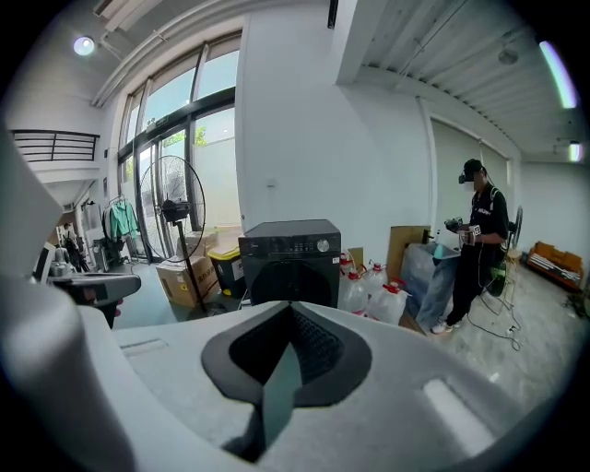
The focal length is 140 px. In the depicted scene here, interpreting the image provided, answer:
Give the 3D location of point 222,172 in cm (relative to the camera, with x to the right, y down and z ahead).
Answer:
(-93.9, -81.9, 167.2)

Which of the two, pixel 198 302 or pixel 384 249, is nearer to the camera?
pixel 198 302

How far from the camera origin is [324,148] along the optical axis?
4.085 ft

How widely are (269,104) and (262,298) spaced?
71.71 inches

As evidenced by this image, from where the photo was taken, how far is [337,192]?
1340mm

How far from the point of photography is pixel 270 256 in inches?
29.97

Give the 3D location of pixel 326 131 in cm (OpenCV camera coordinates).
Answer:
(34.6, -103.2, 119.6)

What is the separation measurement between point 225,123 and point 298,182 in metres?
1.398

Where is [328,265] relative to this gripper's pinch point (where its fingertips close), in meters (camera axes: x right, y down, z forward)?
(0.207, 0.121, 0.639)

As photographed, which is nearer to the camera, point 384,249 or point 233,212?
point 384,249

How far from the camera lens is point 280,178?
53.50 inches

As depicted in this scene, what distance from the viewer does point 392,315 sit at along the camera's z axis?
0.772m

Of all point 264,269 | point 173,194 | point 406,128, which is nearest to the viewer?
point 264,269

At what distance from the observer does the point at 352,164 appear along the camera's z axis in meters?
1.258

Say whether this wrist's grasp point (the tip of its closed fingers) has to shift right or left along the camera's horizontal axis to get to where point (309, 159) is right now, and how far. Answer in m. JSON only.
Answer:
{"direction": "right", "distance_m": 0.175}

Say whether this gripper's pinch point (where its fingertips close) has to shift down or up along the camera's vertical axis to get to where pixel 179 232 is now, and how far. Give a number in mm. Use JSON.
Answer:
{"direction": "up", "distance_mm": 60}

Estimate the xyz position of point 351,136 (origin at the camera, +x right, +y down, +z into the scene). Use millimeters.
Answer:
(603, -986, 1186)

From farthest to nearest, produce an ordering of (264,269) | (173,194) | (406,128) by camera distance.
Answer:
1. (173,194)
2. (406,128)
3. (264,269)

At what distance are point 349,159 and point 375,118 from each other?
0.592 m

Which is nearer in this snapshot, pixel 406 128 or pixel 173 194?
pixel 406 128

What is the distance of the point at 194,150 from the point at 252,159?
115.1cm

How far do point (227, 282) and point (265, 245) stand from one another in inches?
37.86

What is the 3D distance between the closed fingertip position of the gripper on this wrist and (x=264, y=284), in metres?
0.756

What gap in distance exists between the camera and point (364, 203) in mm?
1342

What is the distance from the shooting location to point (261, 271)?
785mm

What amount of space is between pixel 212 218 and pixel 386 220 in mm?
2266

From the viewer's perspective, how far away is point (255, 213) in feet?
4.833
